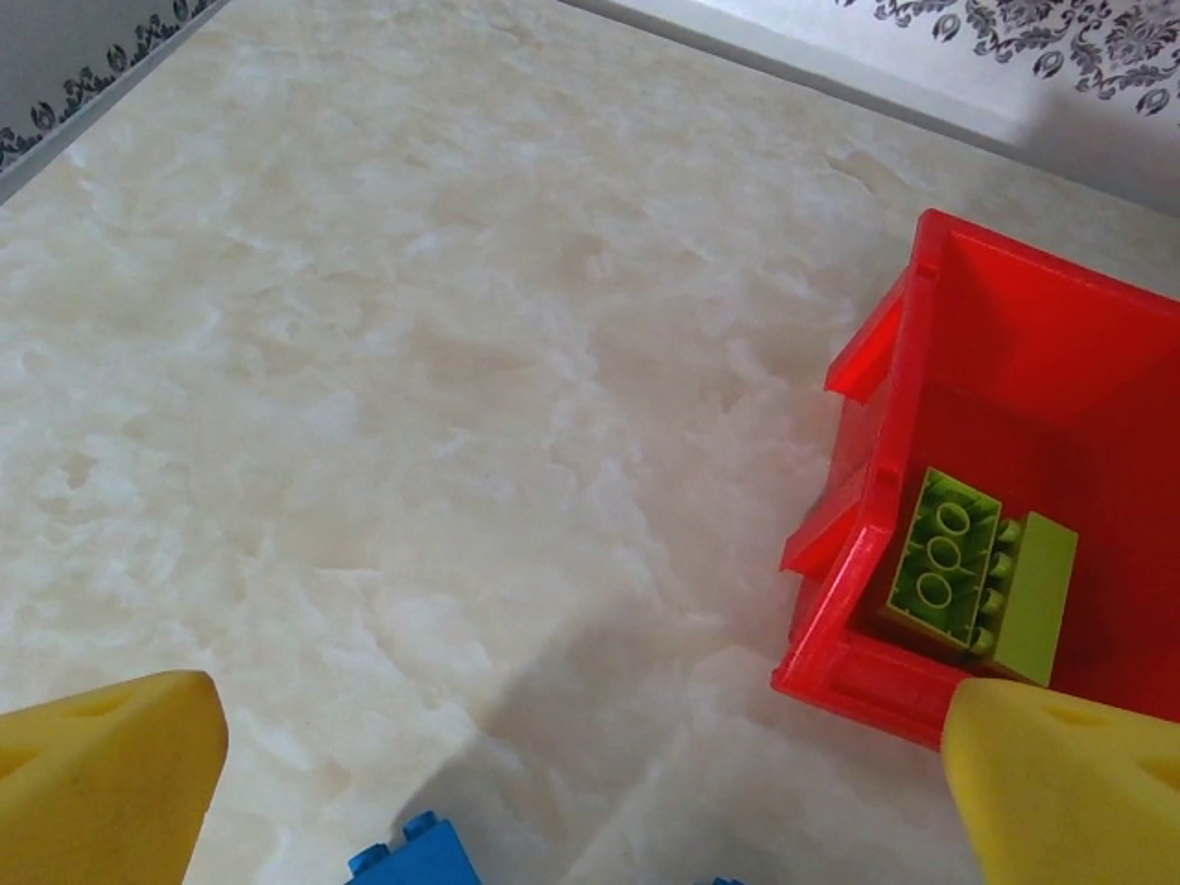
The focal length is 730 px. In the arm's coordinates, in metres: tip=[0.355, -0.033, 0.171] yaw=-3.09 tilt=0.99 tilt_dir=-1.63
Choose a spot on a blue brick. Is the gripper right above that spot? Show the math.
Blue brick: at (415, 858)
Going straight down, the gripper lands at: (493, 802)
Error right in the picture ≈ -0.022 m
Error up in the picture ≈ -0.016 m
Picture right, in the arm's axes = (cos(yaw), sin(yaw)) = (cos(-3.09), sin(-3.09)) = (-0.999, -0.052)
Picture up, in the arm's axes = (-sin(yaw), cos(yaw)) = (0.052, -0.999)
Move = error right × picture right + error up × picture up = -0.022 × (-0.999, -0.052) + (-0.016) × (0.052, -0.999) = (0.021, 0.017) m
Target = tip + move = (0.355, -0.033) + (0.021, 0.017) = (0.376, -0.016) m
Distance to move = √(0.021² + 0.017²) = 0.027 m
Lined up (within 0.02 m)? 0.027 ≥ 0.02, so no
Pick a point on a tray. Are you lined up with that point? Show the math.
Tray: at (869, 353)
Going straight down, the gripper lands at: (493, 802)
Error right in the picture ≈ 0.137 m
Error up in the picture ≈ 0.162 m
Picture right, in the arm's axes = (cos(yaw), sin(yaw)) = (cos(-3.09), sin(-3.09)) = (-0.999, -0.052)
Picture up, in the arm's axes = (-sin(yaw), cos(yaw)) = (0.052, -0.999)
Move = error right × picture right + error up × picture up = 0.137 × (-0.999, -0.052) + 0.162 × (0.052, -0.999) = (-0.128, -0.169) m
Target = tip + move = (0.355, -0.033) + (-0.128, -0.169) = (0.227, -0.202) m
Distance to move = √((-0.128)² + (-0.169)²) = 0.212 m
Lined up (within 0.02 m)? 0.212 ≥ 0.02, so no
